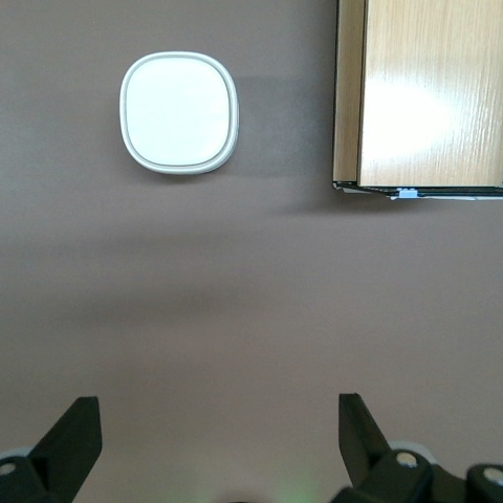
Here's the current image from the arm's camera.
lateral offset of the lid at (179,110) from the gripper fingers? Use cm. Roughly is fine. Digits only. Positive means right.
-7
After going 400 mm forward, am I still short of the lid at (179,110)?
No
